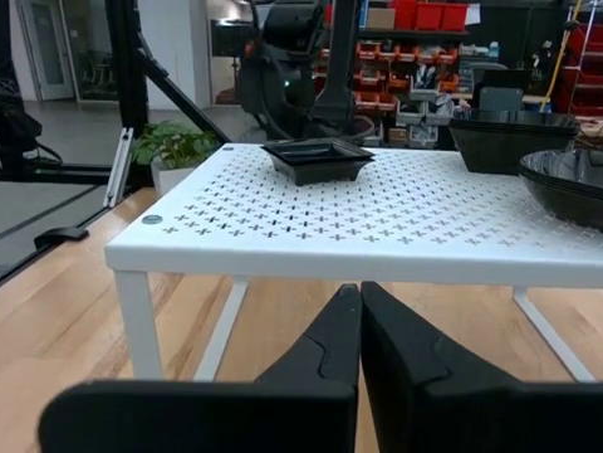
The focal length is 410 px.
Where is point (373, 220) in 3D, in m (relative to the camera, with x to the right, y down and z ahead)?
(0.041, -0.003, 0.228)

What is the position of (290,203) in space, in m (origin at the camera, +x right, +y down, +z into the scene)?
(-0.006, -0.014, 0.251)

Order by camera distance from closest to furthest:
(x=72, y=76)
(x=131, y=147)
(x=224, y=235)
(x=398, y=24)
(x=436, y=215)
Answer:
(x=224, y=235) → (x=436, y=215) → (x=131, y=147) → (x=398, y=24) → (x=72, y=76)

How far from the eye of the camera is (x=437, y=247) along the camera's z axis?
19.6cm

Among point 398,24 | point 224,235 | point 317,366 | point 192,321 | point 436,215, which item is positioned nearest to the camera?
point 317,366

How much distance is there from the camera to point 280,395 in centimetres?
3.4

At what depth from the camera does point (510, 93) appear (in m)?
2.02

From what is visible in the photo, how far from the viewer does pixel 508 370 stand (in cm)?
33.7

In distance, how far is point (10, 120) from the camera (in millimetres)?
716

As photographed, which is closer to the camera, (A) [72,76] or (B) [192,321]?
(B) [192,321]

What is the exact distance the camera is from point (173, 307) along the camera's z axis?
410mm

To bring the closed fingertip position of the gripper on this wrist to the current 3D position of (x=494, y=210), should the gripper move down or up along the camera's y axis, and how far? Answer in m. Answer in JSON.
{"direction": "up", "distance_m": 0.029}

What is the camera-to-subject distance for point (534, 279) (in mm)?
191

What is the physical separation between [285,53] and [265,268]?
35.9 centimetres

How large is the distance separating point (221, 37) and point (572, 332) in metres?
3.70

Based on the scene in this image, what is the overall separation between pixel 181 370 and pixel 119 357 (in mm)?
56

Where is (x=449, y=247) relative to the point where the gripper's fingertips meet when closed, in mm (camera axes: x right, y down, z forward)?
(58, -9, 88)

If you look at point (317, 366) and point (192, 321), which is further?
point (192, 321)

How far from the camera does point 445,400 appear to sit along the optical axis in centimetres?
5.1

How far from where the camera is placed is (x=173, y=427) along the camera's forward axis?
0.114 feet

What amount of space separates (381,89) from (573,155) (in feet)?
6.30

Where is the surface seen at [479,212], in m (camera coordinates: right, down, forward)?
(0.109, -0.009, 0.246)

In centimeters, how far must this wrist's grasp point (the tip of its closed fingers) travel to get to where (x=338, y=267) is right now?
8.2

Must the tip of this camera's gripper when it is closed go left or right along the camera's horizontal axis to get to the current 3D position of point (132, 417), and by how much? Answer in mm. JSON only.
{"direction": "left", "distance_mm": 28}

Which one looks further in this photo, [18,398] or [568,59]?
[568,59]

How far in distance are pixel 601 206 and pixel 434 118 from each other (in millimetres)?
1921

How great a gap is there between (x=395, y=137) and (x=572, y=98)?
69.70 inches
